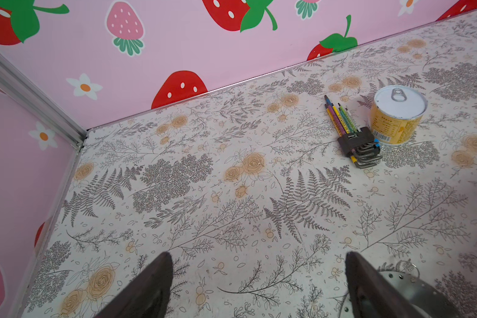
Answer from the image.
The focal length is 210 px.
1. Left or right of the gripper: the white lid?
right
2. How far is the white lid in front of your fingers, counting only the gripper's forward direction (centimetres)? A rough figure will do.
26
